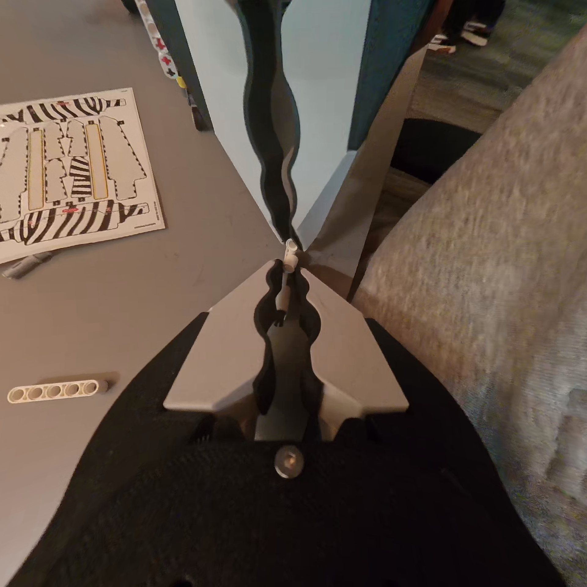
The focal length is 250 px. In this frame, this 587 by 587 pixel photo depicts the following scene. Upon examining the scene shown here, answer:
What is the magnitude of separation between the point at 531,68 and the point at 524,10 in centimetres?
72.6

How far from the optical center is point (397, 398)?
0.219 feet

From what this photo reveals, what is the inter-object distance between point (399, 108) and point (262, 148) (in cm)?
19.6

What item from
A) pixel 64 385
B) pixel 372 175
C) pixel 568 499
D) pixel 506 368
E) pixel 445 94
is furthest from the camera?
pixel 445 94

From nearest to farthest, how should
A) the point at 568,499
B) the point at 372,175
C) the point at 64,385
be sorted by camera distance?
the point at 568,499
the point at 64,385
the point at 372,175

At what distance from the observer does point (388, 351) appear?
3.17 inches

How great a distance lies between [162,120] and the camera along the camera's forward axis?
19.5cm

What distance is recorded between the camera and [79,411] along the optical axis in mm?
123

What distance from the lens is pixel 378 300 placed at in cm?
12.8

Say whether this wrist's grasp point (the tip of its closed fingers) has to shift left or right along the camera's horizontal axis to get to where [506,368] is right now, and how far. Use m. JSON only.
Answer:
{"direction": "right", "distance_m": 0.072}

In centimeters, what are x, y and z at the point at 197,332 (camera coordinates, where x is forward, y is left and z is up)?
(8.7, 3.4, -1.4)

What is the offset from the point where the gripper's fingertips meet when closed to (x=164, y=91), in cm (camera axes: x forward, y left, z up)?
(5.3, 10.8, 15.4)

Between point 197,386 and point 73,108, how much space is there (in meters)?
0.253

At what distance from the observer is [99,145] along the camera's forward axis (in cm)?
18.0

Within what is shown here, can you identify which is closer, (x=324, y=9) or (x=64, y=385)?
(x=324, y=9)

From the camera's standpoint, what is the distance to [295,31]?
0.225 feet

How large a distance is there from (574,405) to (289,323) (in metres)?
0.113

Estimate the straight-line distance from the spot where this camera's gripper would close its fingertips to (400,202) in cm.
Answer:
11.7

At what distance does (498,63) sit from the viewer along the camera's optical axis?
1588mm

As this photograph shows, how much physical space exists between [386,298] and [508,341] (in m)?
0.050

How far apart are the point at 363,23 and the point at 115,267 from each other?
0.534 feet

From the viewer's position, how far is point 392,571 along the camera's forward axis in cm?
3.8

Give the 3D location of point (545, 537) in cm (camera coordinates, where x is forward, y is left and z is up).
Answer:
(6.0, -6.2, -6.0)

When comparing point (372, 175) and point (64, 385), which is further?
point (372, 175)

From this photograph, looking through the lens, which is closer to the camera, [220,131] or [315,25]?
[315,25]

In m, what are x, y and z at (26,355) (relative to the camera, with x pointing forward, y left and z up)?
(0.130, 0.140, -0.033)

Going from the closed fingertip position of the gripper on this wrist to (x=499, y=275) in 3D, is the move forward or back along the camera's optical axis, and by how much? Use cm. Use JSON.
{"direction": "back", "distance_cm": 5.6}
